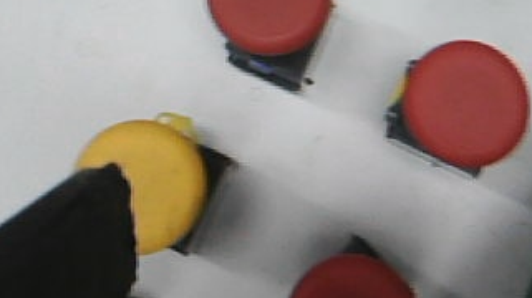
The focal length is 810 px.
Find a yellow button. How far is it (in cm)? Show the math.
Location: (159, 161)
Opposite edges: (114, 125), (188, 229)
Span in the image = sqrt((188 - 114)^2 + (229 - 125)^2) = 128 px
Real span ≈ 3.7 cm
Depth = focal length * real span / span in the image = 810 * 3.7 / 128 = 23.4 cm
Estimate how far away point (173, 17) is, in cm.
31.9
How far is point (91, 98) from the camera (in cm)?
31.0
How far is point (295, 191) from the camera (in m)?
0.31
